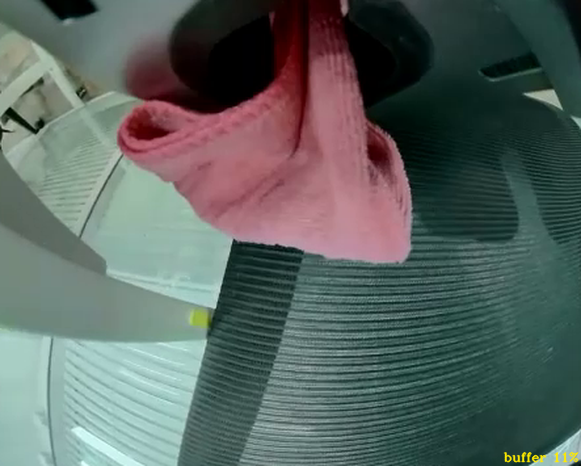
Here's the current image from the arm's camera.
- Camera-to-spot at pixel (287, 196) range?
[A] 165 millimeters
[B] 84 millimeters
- [B]
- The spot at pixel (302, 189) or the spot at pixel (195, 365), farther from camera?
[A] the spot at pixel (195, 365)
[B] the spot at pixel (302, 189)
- [A]
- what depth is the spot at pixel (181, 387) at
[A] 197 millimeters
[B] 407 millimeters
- [A]
